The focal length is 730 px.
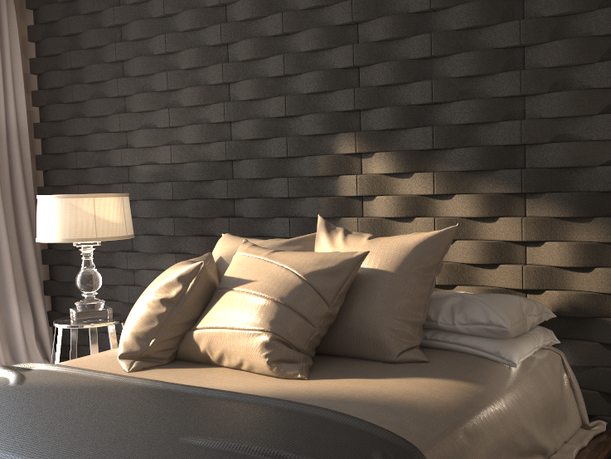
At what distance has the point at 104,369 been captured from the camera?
2.64 m

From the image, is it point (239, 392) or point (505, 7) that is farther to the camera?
point (505, 7)

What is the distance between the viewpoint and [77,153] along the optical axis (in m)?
4.56

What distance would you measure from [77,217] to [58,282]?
1346mm

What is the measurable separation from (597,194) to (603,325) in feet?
1.70

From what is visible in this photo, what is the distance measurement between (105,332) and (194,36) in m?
1.86

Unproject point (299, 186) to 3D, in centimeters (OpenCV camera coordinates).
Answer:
(-2, -21, 360)

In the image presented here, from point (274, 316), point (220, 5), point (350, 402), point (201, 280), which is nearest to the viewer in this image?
point (350, 402)

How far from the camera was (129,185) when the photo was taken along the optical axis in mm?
4319

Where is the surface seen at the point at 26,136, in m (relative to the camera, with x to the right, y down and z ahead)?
(-1.76, -0.59, 4.85)

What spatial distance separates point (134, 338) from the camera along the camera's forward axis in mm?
2651

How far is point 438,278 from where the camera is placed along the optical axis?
10.4 ft

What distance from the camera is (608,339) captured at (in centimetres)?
276

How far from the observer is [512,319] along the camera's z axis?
8.50 feet

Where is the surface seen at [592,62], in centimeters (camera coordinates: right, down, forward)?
(111, -65, 275)

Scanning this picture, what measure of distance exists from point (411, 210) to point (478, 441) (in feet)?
4.56

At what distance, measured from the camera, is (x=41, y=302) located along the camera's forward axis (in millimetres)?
4776

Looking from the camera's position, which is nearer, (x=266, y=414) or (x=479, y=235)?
(x=266, y=414)

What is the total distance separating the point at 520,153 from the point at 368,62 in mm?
835

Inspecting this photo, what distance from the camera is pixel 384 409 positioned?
2.04 metres

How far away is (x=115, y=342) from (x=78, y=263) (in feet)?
3.55

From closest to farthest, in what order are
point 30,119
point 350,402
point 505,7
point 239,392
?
point 350,402
point 239,392
point 505,7
point 30,119
